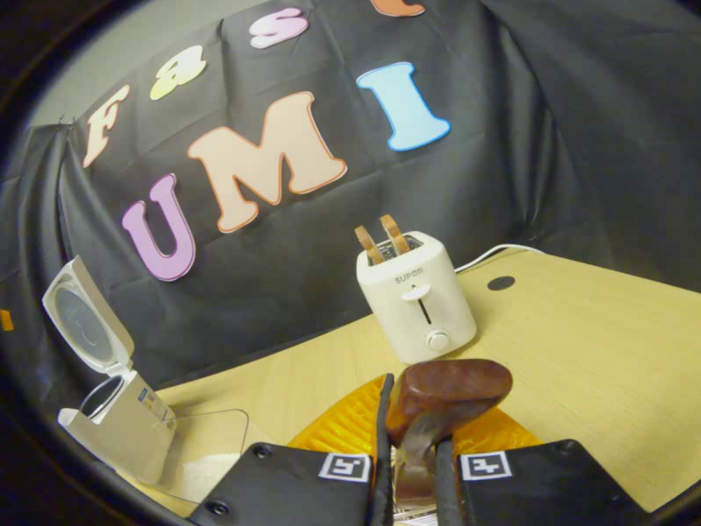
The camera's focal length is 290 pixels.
In terms of distance from the camera, does the surface at 528,255 exceed the surface at 439,276?
=> Yes
What's the camera depth reading for the surface at 571,122 in centimeters?
=> ~53.3 cm
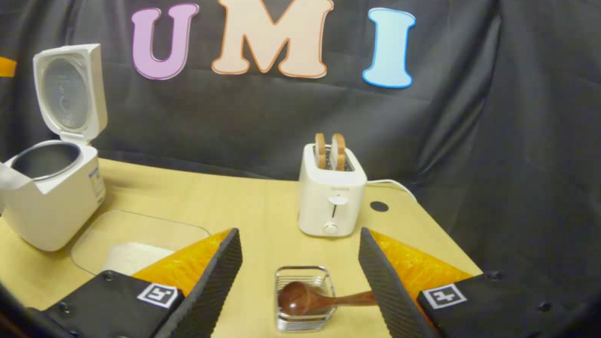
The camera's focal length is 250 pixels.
In terms of distance from the camera, does the surface at 204,194 exceed the surface at 138,279?
=> Yes
What's the camera depth reading for the surface at 449,190 in centimeters?
=> ~86.6 cm
